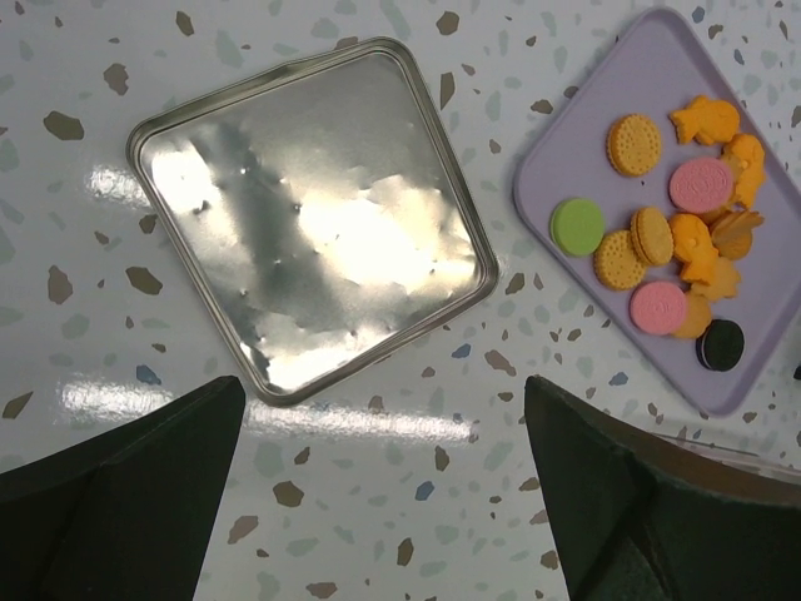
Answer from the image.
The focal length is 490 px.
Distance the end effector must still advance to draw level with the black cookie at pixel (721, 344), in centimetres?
17.2 centimetres along the approach axis.
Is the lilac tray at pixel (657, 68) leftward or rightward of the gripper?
Right, I think.
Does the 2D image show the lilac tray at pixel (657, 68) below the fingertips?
No.
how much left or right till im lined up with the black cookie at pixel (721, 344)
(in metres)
Roughly 0.283 metres to the right.
